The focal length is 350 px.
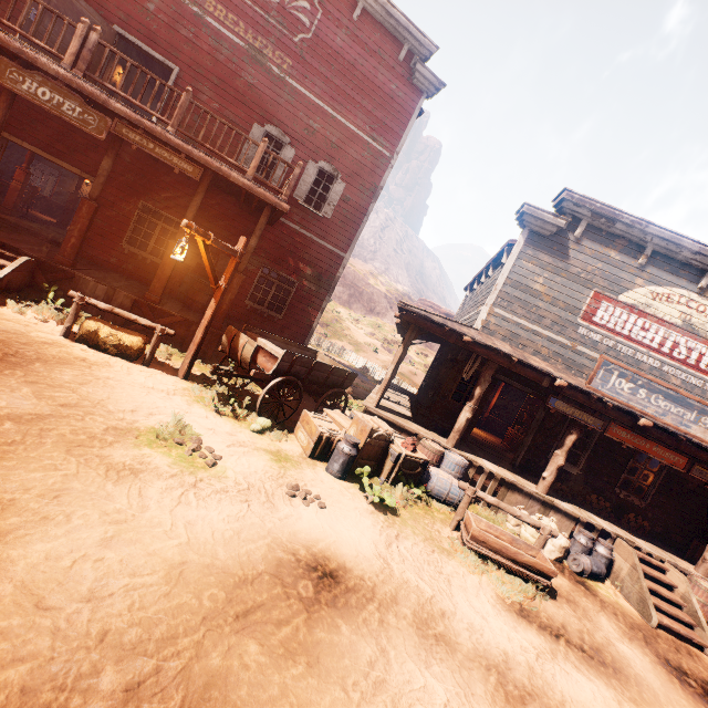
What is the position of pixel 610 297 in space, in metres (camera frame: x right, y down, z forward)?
(7.44, -1.66, 10.29)

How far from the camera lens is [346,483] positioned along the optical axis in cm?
660

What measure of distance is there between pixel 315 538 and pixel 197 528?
150 centimetres

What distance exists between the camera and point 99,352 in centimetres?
712

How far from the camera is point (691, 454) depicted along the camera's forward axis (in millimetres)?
8148

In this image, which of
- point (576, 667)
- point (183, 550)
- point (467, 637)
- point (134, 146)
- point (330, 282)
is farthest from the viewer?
point (330, 282)

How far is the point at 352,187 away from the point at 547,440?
10.7 meters

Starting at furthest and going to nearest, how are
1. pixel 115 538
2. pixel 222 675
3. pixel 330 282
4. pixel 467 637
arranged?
pixel 330 282, pixel 467 637, pixel 115 538, pixel 222 675

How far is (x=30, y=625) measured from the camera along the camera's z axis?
2.28m

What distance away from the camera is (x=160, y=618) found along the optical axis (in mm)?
2711

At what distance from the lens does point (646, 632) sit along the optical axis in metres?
6.54

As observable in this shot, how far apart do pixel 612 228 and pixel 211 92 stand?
41.5 feet

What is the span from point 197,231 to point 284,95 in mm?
8107

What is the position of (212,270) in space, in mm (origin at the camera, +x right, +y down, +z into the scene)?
(-2928, -1734, 7348)

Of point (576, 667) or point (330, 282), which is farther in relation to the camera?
point (330, 282)

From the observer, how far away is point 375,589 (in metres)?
4.18

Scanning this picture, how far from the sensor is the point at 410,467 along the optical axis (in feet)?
24.4

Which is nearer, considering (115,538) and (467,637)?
(115,538)

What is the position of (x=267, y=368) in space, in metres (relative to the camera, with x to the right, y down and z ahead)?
(-1.89, 0.33, 7.71)

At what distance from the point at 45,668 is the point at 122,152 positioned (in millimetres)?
12584

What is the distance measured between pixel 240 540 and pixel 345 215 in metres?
11.7

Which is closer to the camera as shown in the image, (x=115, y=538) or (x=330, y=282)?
(x=115, y=538)

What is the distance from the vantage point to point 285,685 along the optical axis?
2670 millimetres
